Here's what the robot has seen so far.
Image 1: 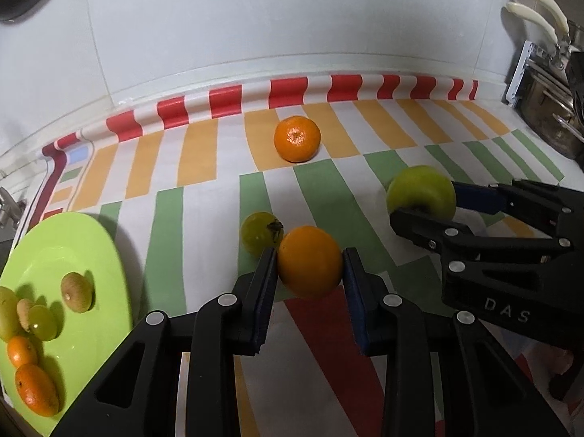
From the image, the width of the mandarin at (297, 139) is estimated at 1.6 inches.
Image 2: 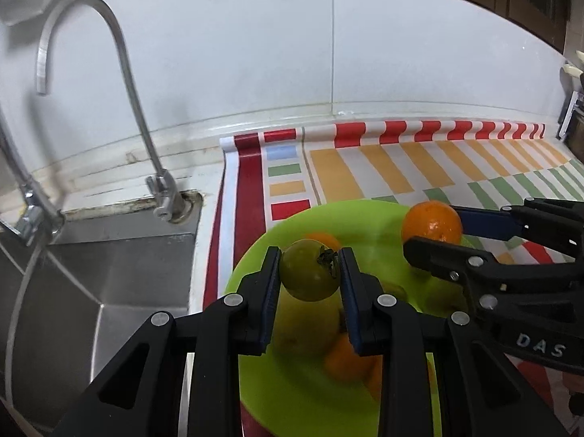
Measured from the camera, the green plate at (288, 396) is 4.5 inches away.
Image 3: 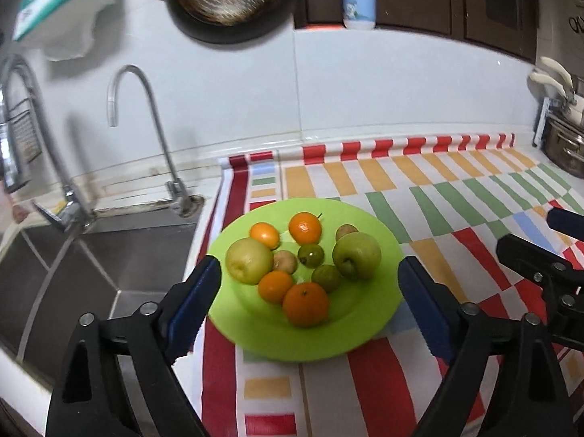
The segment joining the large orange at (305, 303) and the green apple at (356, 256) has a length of 2.6 inches.
